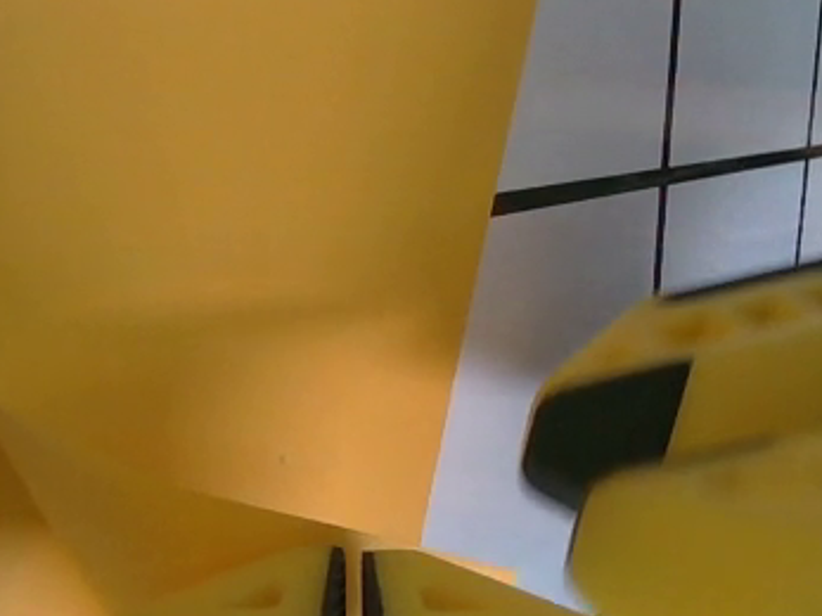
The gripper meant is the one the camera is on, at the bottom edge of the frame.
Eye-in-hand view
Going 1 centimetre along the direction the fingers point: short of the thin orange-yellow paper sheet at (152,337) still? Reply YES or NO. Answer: YES.
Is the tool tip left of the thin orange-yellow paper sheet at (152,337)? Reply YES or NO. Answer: NO.
